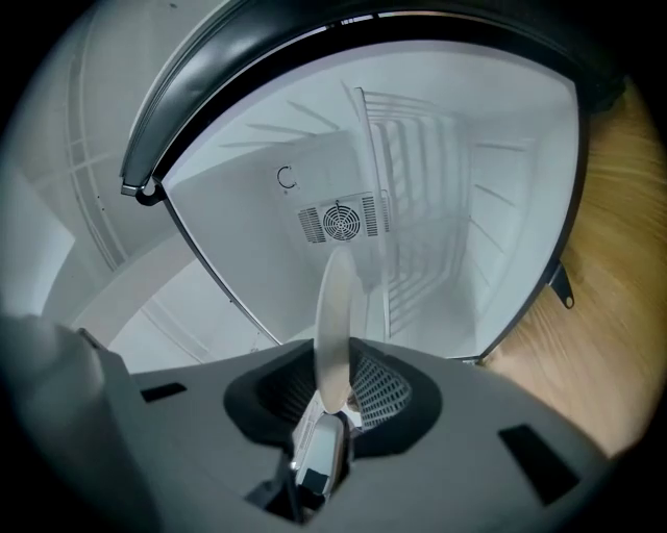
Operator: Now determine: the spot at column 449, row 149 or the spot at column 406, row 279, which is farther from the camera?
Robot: The spot at column 406, row 279
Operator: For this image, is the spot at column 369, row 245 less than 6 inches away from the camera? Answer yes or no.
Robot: No
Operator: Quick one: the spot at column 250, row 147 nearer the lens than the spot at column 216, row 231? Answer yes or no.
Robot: Yes
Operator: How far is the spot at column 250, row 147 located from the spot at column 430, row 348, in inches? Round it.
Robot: 16 inches
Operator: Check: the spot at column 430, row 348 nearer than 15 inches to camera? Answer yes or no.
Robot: Yes
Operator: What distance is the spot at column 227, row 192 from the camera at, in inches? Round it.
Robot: 9 inches
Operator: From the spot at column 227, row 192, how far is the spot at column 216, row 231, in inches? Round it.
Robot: 3 inches
